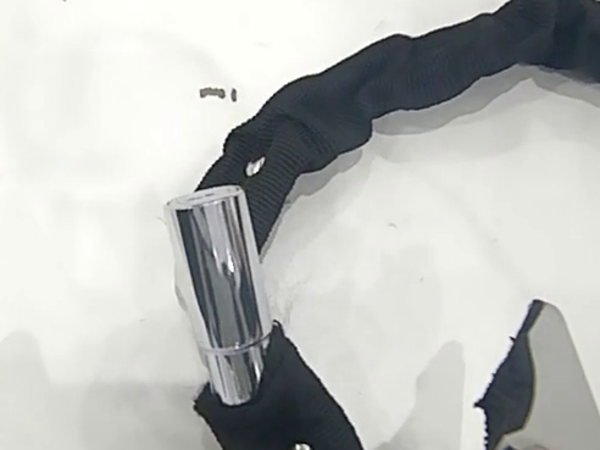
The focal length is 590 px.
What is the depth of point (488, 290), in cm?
15.8
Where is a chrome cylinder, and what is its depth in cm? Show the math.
Position in the image: (216, 292)
Edge pixels: (202, 190), (243, 405)
Span in pixels = √((243 − 202)² + (405 − 190)²) = 219 px
Physical span ≈ 5.0 cm
Distance = focal length × physical span ÷ span in pixels = 590 × 5.0 ÷ 219 = 13.5 cm
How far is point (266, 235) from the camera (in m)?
0.155
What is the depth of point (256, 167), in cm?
16.0
